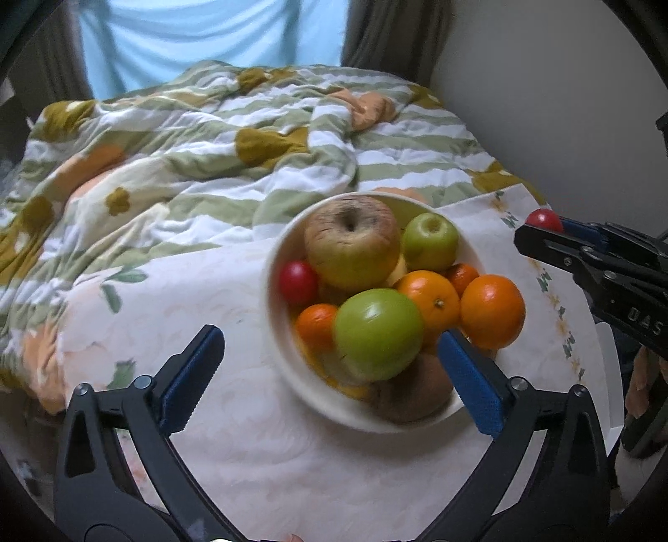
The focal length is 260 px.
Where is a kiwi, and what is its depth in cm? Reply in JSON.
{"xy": [418, 396], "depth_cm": 13.3}
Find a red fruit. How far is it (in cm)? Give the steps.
Position in the image: (297, 281)
Edge pixels: (280, 293), (316, 275)
Apparent size = √((316 - 280)² + (293 - 275)²) = 40 px
Actual size ≈ 3.0 cm
Depth = focal length × actual size / apparent size = 260 × 3.0 / 40 = 19.5 cm
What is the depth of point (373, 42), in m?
0.886
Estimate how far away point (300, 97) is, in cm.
69.1
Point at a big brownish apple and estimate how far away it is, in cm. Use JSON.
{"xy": [351, 245], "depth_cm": 16.3}
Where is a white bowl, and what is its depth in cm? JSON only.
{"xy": [284, 359], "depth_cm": 15.2}
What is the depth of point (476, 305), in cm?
15.4
